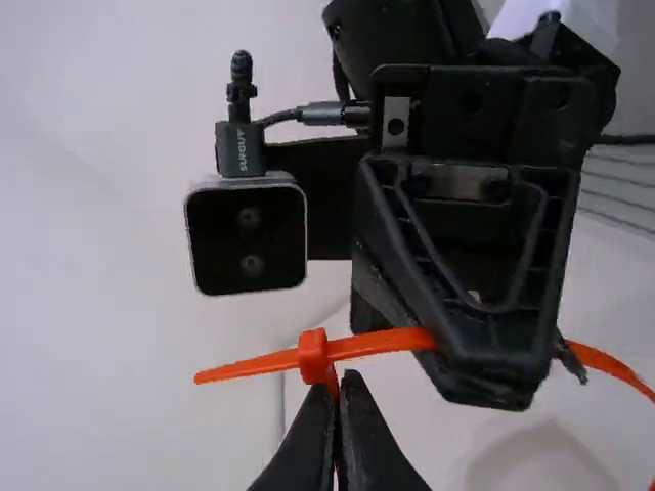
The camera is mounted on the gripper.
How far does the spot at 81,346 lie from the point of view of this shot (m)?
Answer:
About 0.529 m.
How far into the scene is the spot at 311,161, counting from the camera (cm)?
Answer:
About 15.5 cm.
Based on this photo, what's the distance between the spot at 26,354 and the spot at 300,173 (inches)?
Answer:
About 19.0 in.
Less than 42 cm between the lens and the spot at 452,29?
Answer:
Yes.
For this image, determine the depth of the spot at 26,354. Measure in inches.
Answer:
About 18.0 in.
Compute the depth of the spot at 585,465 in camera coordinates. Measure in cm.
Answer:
About 39.6 cm.
